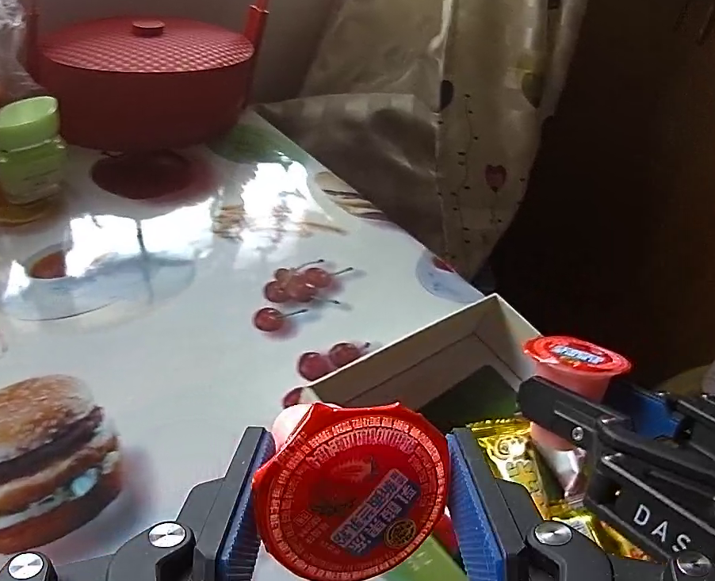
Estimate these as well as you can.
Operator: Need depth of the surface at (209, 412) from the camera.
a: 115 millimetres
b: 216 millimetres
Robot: b: 216 millimetres
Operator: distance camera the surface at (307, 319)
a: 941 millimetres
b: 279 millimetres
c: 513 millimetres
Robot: b: 279 millimetres
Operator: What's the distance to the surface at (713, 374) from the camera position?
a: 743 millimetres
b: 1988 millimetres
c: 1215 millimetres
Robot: a: 743 millimetres
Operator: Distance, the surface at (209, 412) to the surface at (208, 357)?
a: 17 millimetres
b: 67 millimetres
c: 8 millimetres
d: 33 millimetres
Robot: d: 33 millimetres
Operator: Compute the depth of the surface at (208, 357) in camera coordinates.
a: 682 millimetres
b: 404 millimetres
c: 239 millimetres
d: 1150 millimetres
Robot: c: 239 millimetres
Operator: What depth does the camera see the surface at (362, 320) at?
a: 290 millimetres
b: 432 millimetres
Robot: a: 290 millimetres
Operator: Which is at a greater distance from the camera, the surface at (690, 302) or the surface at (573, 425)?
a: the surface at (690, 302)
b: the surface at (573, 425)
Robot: a: the surface at (690, 302)
